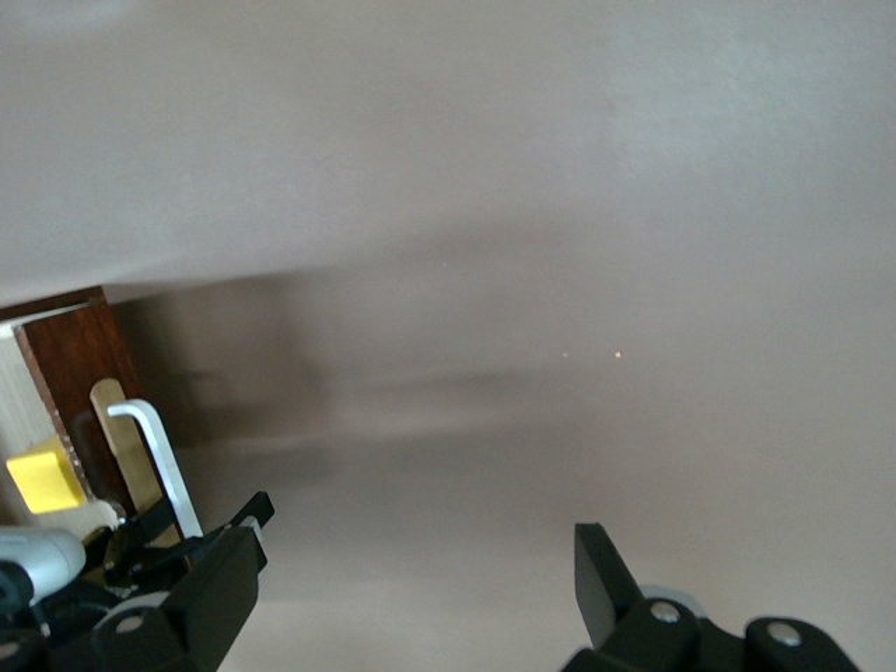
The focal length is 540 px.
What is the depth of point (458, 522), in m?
0.555
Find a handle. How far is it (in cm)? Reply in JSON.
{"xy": [163, 457], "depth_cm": 42.4}
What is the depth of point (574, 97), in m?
0.419
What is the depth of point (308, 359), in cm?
53.5
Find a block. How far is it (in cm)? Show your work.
Position in the image: (42, 478)
Edges: (31, 450), (62, 510)
Size in the image = √((62 - 31)² + (510 - 450)²) = 68 px
Actual size ≈ 5.3 cm
Distance from the camera = focal length · actual size / size in the image = 540 · 5.3 / 68 = 42.1 cm
